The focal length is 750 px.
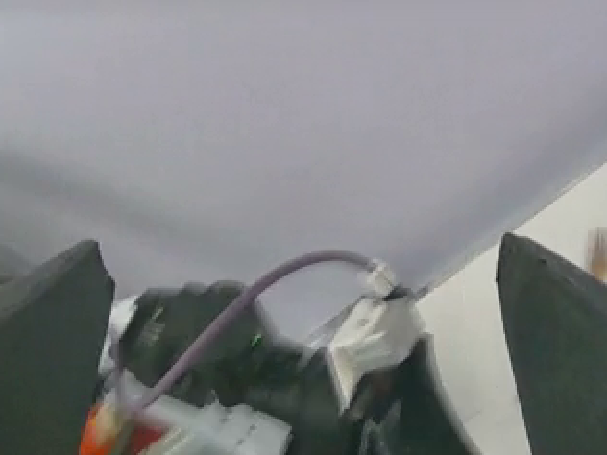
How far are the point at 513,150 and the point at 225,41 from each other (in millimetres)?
403

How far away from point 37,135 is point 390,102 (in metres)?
0.44

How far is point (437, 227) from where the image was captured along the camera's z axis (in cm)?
105.0

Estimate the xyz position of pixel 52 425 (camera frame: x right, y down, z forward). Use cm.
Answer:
(-3.7, 2.9, 11.3)

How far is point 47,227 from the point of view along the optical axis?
1020 mm

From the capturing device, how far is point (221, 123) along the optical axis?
0.93 m

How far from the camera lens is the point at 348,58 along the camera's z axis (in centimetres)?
88.4

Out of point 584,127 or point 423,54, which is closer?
point 423,54

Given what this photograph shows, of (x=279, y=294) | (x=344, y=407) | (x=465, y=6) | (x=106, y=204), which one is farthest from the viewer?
(x=279, y=294)

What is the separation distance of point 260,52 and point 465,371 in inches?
17.27

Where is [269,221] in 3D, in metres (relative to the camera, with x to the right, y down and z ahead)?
(-0.045, -0.010, 1.029)

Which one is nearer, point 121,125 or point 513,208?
point 121,125

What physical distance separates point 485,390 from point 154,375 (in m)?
0.41

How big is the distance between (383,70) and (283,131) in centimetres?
14.8

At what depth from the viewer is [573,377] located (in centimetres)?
10.6

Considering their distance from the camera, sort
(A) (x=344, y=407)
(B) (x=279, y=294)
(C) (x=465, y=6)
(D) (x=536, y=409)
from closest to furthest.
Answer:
(D) (x=536, y=409), (A) (x=344, y=407), (C) (x=465, y=6), (B) (x=279, y=294)

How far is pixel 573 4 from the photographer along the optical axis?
856 mm

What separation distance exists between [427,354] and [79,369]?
45.6 cm

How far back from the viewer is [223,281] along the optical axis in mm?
1085

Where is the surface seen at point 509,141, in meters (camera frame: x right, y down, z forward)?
(0.270, -0.113, 0.967)

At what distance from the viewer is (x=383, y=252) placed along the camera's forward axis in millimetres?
1074

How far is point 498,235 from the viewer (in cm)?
97.4

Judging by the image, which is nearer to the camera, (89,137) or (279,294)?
(89,137)
